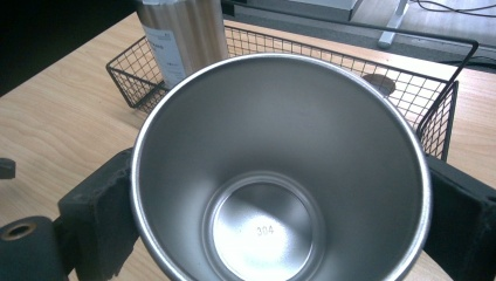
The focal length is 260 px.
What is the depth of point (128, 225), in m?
0.070
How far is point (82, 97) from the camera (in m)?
0.414
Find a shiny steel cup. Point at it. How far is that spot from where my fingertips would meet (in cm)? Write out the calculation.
Where the fingertips would meet: at (267, 155), depth ≈ 11.2 cm
Shiny steel cup: at (275, 176), depth ≈ 11.7 cm
Ahead = object depth - fingertip depth = 11.7 - 11.2 = 0.5 cm
Right of the fingertips ≈ 0.4 cm
Down from the fingertips ≈ 1.0 cm
Straight-line distance = √(ahead² + right² + down²) = √(0.5² + 0.4² + 1.0²) = 1.2 cm
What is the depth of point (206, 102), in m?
0.087
